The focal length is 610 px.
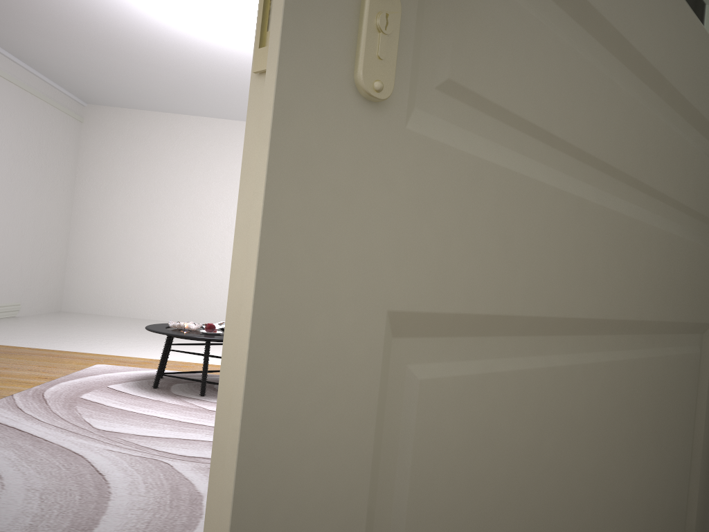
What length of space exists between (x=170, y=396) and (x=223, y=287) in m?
5.35

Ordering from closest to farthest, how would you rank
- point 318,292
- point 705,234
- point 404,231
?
point 318,292 → point 404,231 → point 705,234

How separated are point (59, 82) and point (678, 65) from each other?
9.22 meters

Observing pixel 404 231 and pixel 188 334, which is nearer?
pixel 404 231

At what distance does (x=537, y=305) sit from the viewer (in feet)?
1.88

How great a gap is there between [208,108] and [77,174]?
7.81 feet

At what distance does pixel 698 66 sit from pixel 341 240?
2.55 feet

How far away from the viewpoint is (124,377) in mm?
4788

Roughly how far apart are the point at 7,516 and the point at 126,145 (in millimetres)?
8234

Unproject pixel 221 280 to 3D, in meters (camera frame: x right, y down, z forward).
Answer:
(-2.45, 0.21, 9.54)

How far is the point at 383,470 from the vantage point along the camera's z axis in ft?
1.43

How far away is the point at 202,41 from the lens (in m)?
6.27

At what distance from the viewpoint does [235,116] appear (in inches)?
366

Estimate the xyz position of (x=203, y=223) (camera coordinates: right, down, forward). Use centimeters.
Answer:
(-272, -67, 953)

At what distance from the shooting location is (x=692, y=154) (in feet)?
3.04

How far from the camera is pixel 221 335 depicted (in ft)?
15.2

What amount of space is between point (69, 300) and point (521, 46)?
400 inches

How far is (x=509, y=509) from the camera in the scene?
57 centimetres

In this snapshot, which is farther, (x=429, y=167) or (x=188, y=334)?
(x=188, y=334)

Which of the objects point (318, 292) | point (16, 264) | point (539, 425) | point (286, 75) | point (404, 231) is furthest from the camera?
point (16, 264)

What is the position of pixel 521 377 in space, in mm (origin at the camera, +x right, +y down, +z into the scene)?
(132, 102, 568)

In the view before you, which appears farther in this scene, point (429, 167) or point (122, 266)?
point (122, 266)

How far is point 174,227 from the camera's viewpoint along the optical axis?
951 cm
